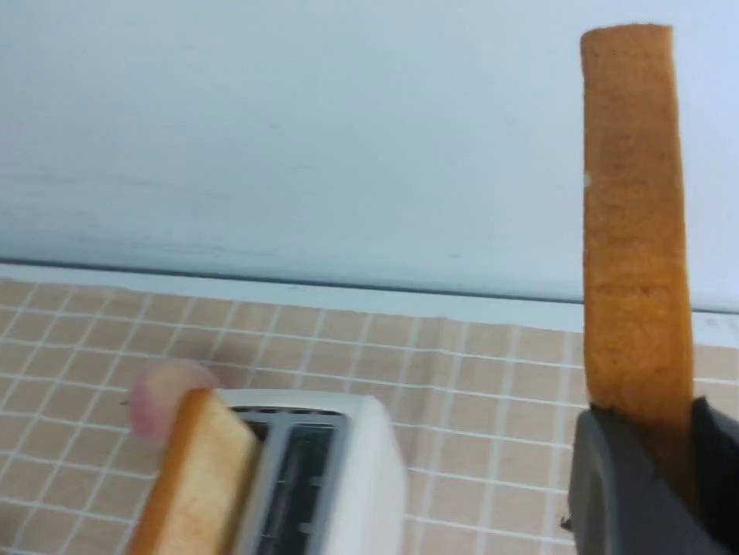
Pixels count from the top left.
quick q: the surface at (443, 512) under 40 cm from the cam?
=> no
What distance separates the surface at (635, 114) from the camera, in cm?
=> About 11 cm.
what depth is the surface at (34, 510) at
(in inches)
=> Estimated at 24 in.
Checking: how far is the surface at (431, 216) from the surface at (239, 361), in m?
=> It's about 0.23 m.
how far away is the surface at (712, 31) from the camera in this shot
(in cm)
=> About 43 cm.
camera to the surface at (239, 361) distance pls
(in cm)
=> About 68 cm from the camera.
